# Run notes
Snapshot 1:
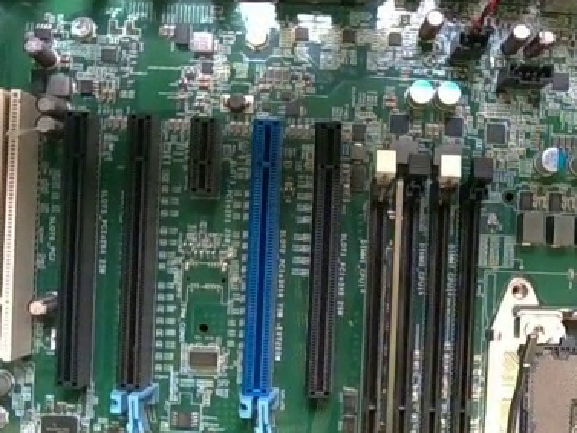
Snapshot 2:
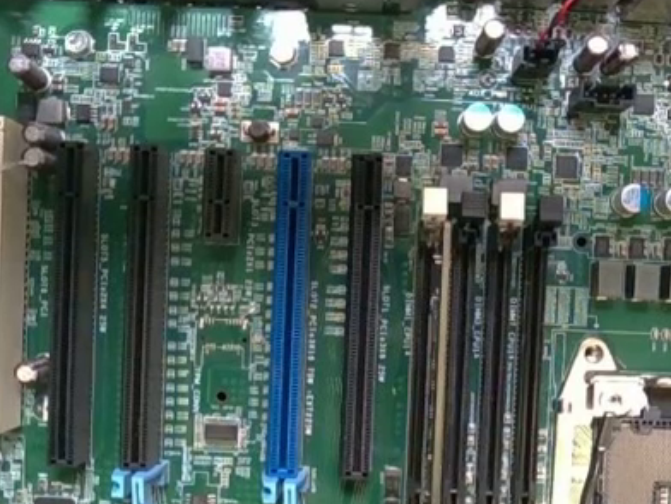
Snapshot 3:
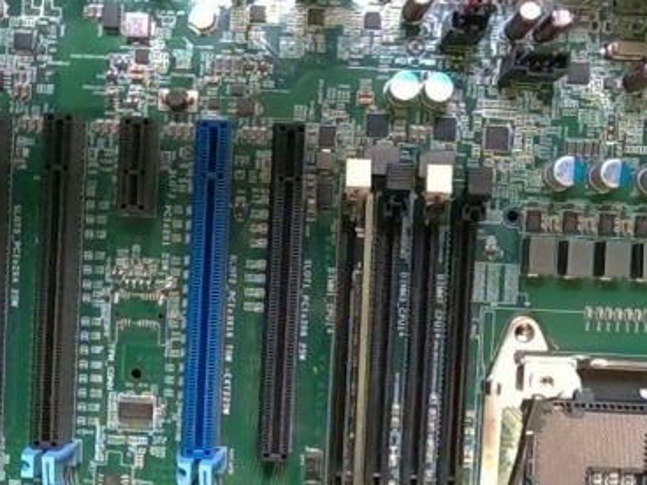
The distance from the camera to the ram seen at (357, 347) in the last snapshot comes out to 7.3 in.
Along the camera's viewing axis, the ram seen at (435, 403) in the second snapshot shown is 7.4 in out.
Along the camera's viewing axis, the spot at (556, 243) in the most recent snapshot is 7.6 in out.
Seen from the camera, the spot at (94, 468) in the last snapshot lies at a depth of 7.4 in.
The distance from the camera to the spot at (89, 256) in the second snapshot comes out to 7.8 in.
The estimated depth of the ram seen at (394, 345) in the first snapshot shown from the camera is 7.7 in.
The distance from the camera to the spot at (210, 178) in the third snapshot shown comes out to 7.2 in.
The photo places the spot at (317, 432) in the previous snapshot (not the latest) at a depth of 7.6 in.
